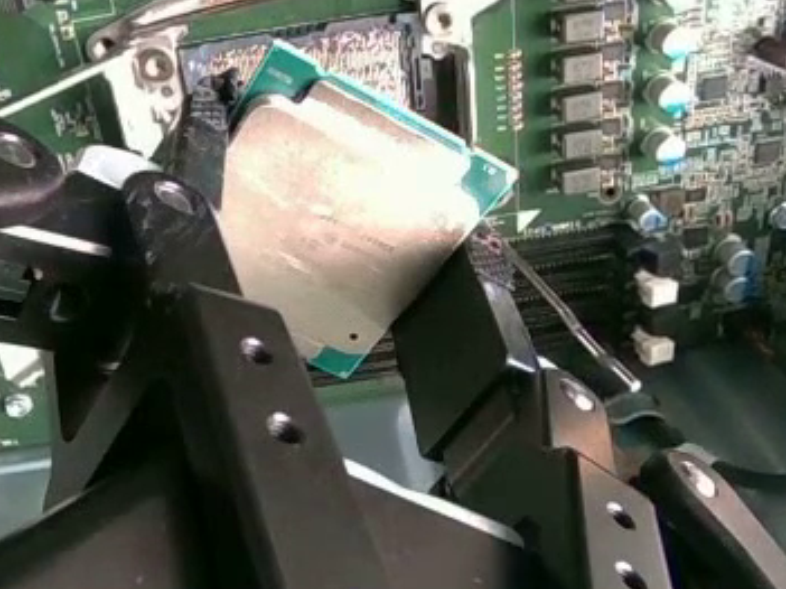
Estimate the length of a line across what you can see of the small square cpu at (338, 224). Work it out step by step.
True size ≈ 4.0 cm
Endpoints: (224, 159), (430, 276)
Apparent size = √((430 - 224)² + (276 - 159)²) = 237 px
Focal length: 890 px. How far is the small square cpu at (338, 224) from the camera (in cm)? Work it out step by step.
Depth = focal length · true size / apparent size = 890 · 4.0 / 237 = 15.0 cm
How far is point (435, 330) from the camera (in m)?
0.144
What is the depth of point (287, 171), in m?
0.141
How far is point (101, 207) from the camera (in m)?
0.120
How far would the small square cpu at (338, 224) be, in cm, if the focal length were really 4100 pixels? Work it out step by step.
Depth = focal length · true size / apparent size = 4100 · 4.0 / 237 = 69.2 cm
